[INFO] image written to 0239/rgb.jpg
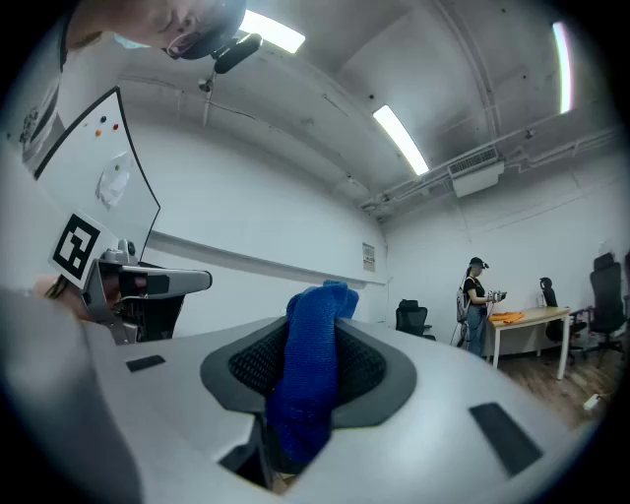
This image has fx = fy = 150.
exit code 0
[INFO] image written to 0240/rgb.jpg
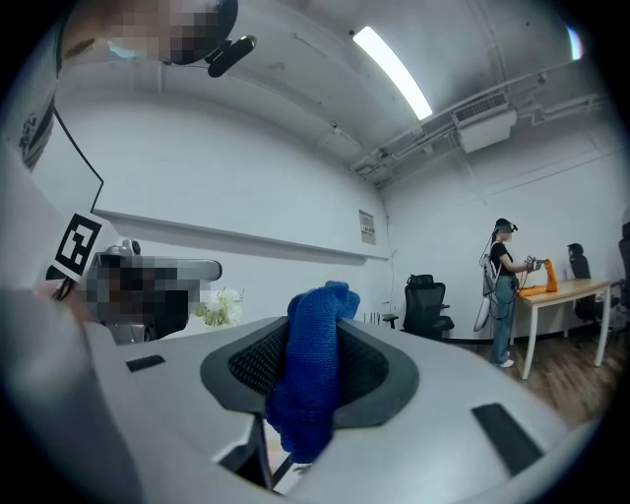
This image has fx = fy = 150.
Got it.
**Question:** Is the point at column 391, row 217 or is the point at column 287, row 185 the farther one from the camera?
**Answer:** the point at column 391, row 217

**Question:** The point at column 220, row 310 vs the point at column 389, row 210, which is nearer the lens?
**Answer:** the point at column 220, row 310

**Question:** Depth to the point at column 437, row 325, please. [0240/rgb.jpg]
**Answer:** ~1.02 meters

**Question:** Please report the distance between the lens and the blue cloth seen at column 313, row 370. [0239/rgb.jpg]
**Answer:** ~0.08 meters

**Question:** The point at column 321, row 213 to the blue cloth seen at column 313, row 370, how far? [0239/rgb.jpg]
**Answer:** ~2.32 meters

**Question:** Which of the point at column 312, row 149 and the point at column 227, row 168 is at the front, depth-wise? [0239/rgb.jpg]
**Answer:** the point at column 227, row 168

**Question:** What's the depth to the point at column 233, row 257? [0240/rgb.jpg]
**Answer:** ~1.26 meters

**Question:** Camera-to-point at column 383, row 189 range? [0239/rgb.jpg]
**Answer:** ~2.79 meters

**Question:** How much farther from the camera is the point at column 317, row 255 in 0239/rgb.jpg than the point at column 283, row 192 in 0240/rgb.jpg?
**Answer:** 0.54 meters

